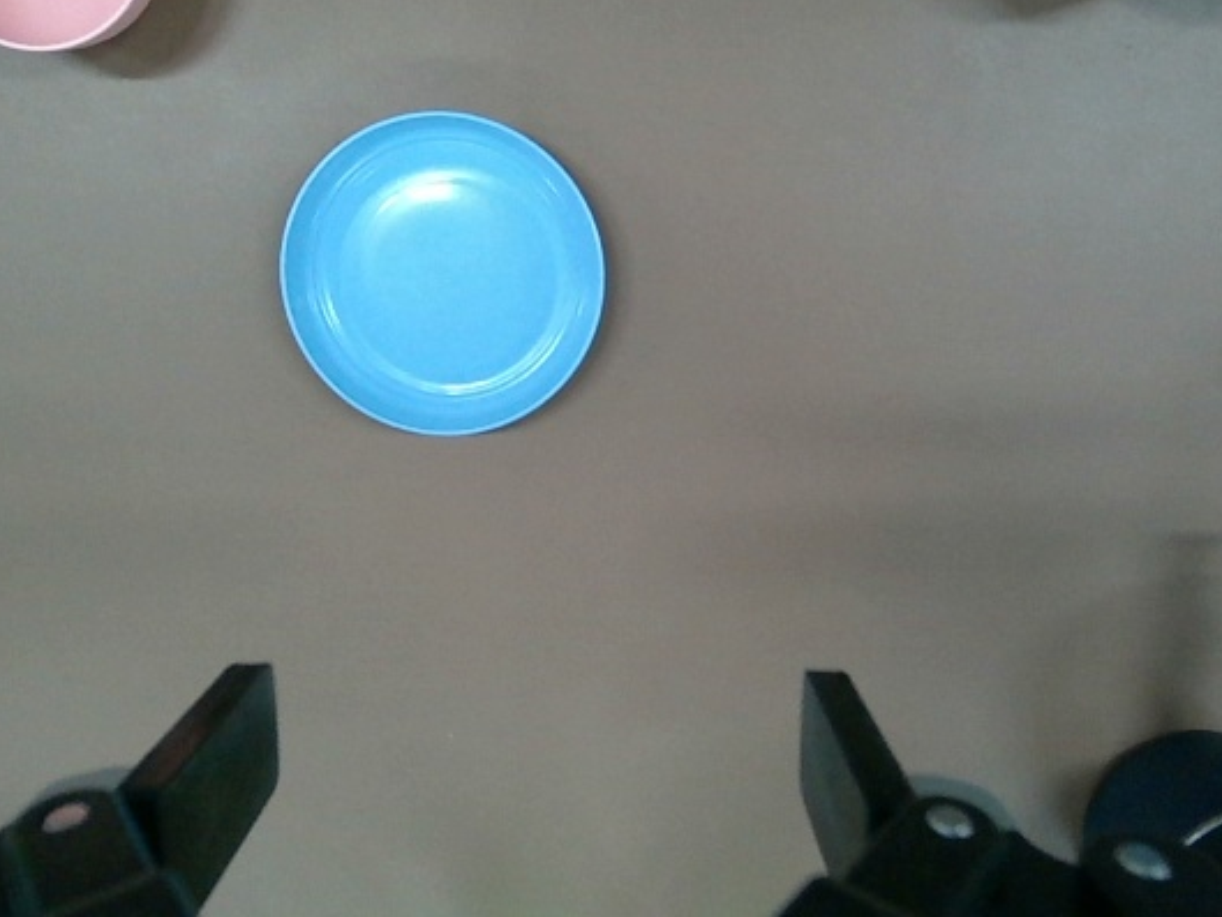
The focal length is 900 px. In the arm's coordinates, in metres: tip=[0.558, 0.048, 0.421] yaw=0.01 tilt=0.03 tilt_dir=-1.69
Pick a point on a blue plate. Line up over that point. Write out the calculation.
Blue plate: at (444, 271)
Going straight down, the gripper lands at: (585, 364)
Gap right in the image ≈ -0.088 m
Gap up in the image ≈ 0.061 m
Image right, in the arm's axes = (cos(yaw), sin(yaw)) = (cos(0.01), sin(0.01)) = (1.000, 0.010)
Image up, in the arm's axes = (-sin(yaw), cos(yaw)) = (-0.010, 1.000)
Move = gap right × image right + gap up × image up = -0.088 × (1.000, 0.010) + 0.061 × (-0.010, 1.000) = (-0.089, 0.060) m
Target = tip + move = (0.558, 0.048) + (-0.089, 0.060) = (0.469, 0.108) m
Length of the move = √((-0.089)² + 0.060²) = 0.107 m
Lined up before moving (within 0.02 m)? 0.107 ≥ 0.02, so no
